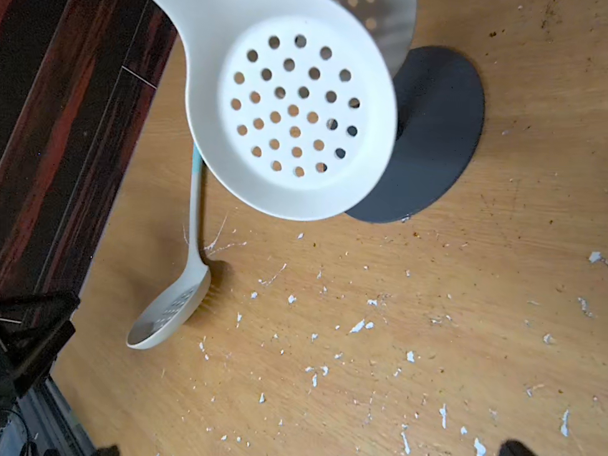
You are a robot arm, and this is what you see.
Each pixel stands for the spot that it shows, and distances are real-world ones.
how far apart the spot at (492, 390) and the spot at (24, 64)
76.8 cm
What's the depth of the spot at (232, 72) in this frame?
19.8 cm
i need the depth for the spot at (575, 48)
26.0 cm
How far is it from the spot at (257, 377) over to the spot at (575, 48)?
31.8 cm
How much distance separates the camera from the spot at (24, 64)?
65.8 cm
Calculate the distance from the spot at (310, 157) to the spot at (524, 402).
16.4 cm
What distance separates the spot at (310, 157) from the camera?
21.0 cm
